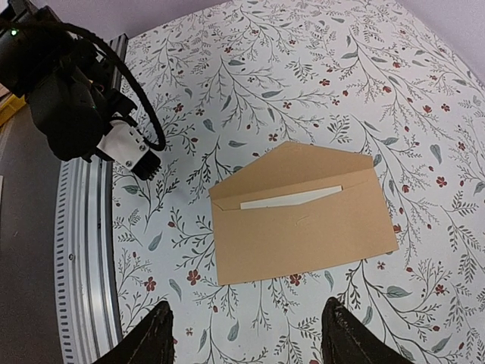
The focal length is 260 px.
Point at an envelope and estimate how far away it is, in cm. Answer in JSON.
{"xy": [344, 227], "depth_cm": 28.7}
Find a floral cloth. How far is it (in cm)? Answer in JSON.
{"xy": [241, 77], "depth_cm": 42.7}
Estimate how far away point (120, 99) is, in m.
0.318
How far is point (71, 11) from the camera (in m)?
0.506
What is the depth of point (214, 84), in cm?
43.2
